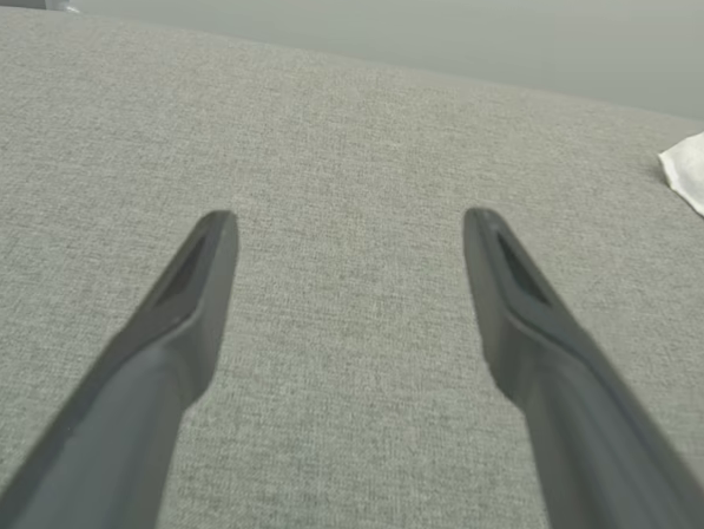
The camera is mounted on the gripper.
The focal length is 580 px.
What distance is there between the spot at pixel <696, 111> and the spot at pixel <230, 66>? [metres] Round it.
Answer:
roughly 0.55 meters
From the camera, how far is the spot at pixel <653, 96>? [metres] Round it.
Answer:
roughly 0.63 meters
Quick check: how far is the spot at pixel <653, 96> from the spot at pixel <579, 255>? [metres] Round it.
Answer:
roughly 0.47 meters
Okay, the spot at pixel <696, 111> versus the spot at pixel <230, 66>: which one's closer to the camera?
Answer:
the spot at pixel <230, 66>
